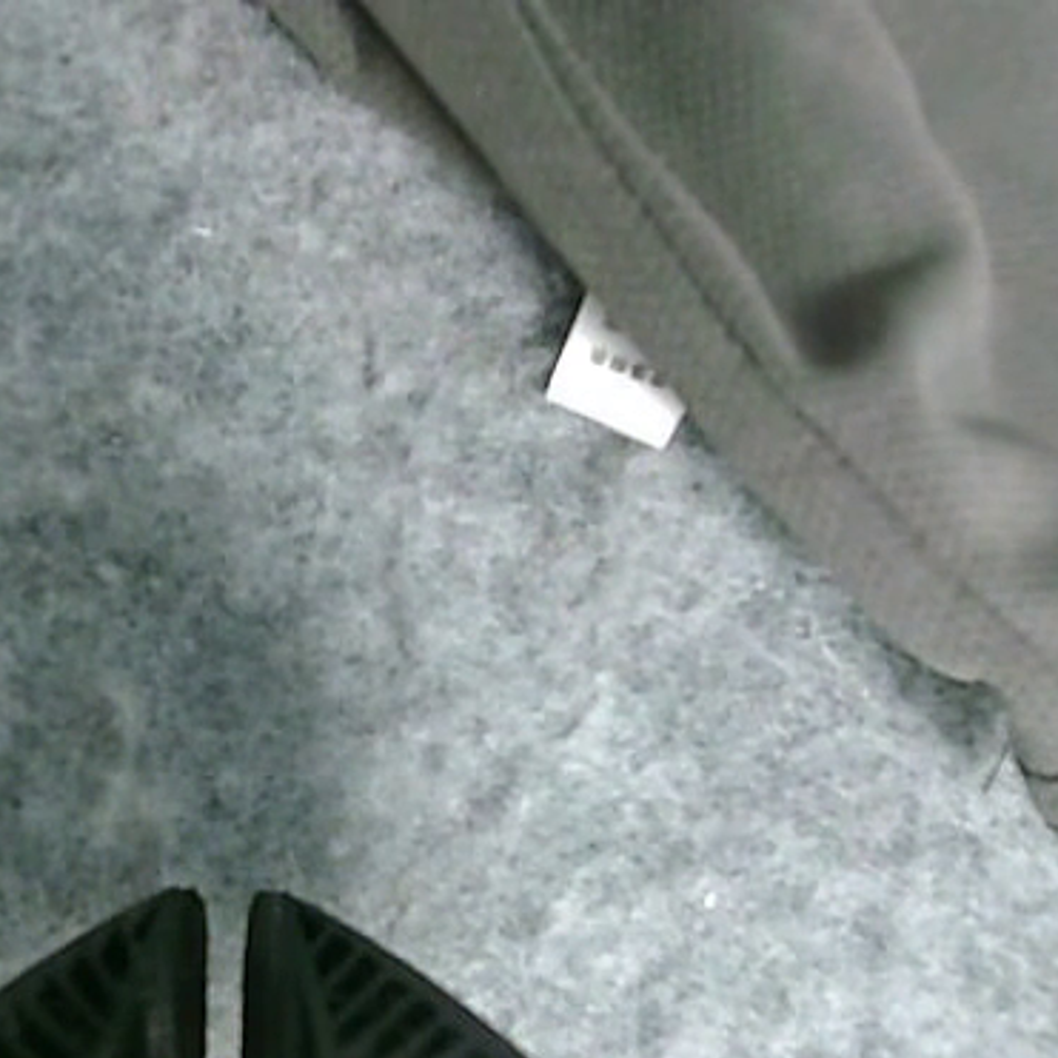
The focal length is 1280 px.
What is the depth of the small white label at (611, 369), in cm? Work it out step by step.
Real span ≈ 1.4 cm
Endpoints: (563, 346), (681, 402)
Apparent span = √((681 - 563)² + (402 - 346)²) = 131 px
Depth = focal length · real span / apparent span = 1280 · 1.4 / 131 = 13.7 cm
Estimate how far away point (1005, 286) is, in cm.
14.3
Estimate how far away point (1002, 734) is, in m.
0.14
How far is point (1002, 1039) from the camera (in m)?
0.14
